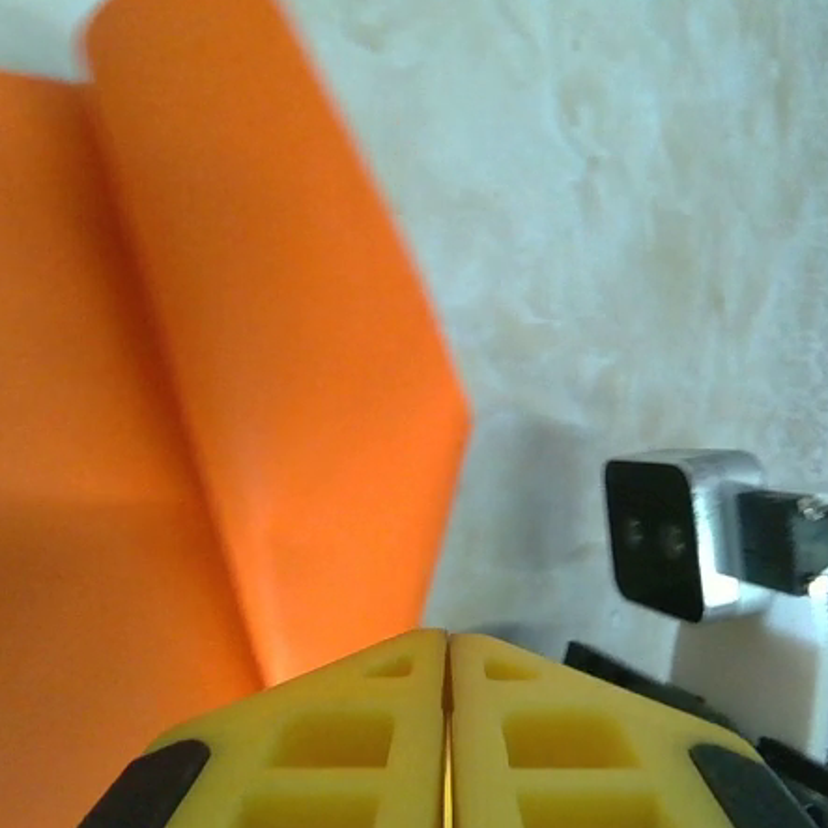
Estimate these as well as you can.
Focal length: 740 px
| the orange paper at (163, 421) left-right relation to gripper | left |
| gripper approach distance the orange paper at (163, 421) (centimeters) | 4.2 |
